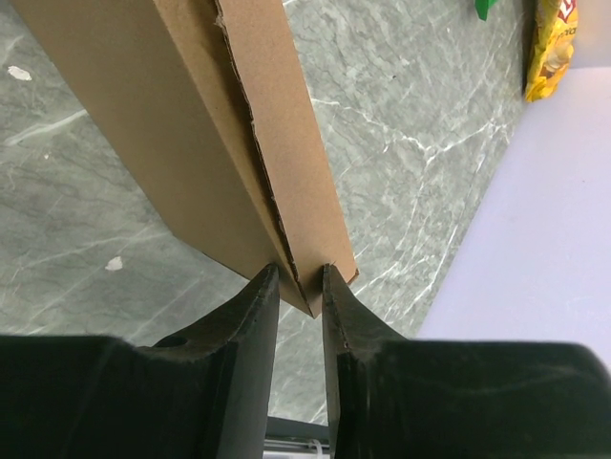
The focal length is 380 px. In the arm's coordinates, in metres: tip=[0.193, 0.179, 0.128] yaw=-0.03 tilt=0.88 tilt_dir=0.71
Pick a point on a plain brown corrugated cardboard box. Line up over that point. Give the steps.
Plain brown corrugated cardboard box: pixel (147, 64)
Where the gripper would land: (299, 273)
Error right in the image ≈ -0.043 m
Error up in the image ≈ 0.076 m
Image right, in the arm's axes = (cos(yaw), sin(yaw)) = (cos(-0.03), sin(-0.03)) = (1.000, -0.030)
Image up, in the arm's axes = (-sin(yaw), cos(yaw)) = (0.030, 1.000)
Move = error right × image right + error up × image up = -0.043 × (1.000, -0.030) + 0.076 × (0.030, 1.000) = (-0.041, 0.077) m
New position = tip + move = (0.193, 0.179) + (-0.041, 0.077) = (0.152, 0.256) m
Distance to move = √((-0.041)² + 0.077²) = 0.087 m
Already lined up (within 0.02 m)? 0.087 ≥ 0.02, so no
